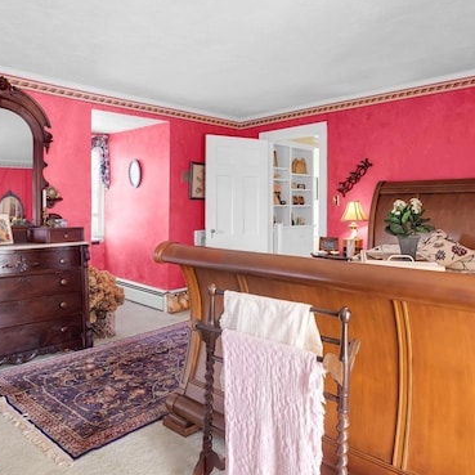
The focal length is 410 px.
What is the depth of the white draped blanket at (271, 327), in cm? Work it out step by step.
Edges: (223, 306), (319, 333)
True span ~ 36.2 cm
Apparent span = sqrt((319 - 223)**2 + (333 - 306)**2) = 100 px
Distance = focal length * true span / apparent span = 410 * 36.2 / 100 = 148.4 cm
